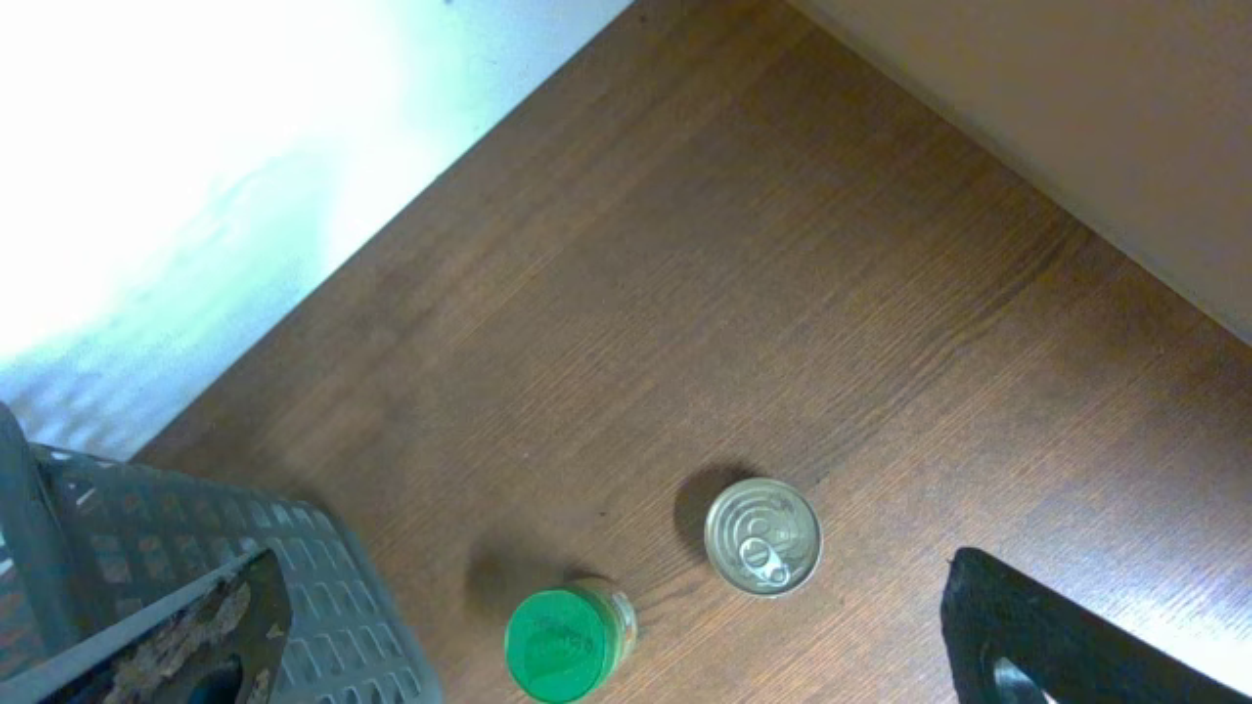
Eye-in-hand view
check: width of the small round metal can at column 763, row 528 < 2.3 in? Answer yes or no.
No
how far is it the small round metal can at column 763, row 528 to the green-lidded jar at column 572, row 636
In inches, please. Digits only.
5.5
